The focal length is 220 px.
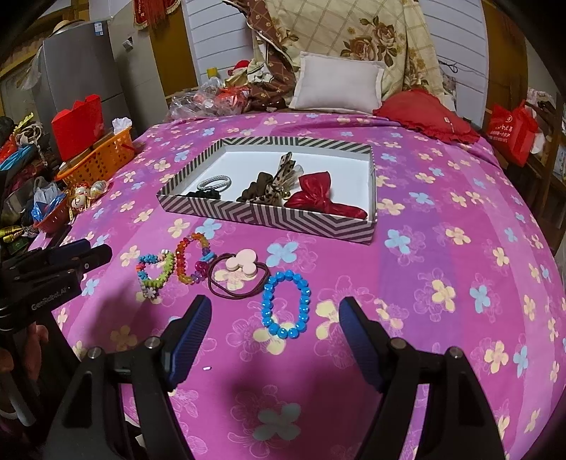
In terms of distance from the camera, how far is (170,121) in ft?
2.903

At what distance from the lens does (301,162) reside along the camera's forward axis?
0.389 metres

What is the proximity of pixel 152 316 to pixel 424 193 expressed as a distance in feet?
1.431

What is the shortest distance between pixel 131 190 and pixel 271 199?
1.273 ft

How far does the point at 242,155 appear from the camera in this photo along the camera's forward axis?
1.443 ft

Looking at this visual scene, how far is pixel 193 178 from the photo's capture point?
39.1cm

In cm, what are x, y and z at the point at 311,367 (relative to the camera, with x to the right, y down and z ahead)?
(3.2, 10.5, 15.7)

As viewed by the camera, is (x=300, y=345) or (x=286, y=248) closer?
(x=300, y=345)

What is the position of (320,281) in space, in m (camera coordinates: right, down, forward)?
(0.048, 0.041, 0.215)

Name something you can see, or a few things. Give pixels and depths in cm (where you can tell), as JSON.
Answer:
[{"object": "striped tray", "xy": [269, 217], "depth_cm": 26.3}, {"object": "flower-bead bracelet", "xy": [155, 272]}, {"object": "red cushion", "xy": [424, 113], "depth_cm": 49.5}, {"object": "red bag", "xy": [509, 130]}, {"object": "pink mouse charm", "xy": [245, 259], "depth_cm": 23.9}, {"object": "rainbow bead bracelet", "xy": [191, 261]}]

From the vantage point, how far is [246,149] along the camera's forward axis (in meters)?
0.447

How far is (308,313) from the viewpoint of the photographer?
193 millimetres

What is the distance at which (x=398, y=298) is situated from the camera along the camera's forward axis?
0.187 m

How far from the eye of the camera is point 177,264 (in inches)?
9.76

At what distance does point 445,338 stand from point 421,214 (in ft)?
0.608

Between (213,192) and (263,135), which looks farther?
(263,135)

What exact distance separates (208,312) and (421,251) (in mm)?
245

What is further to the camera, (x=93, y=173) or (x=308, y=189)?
(x=93, y=173)
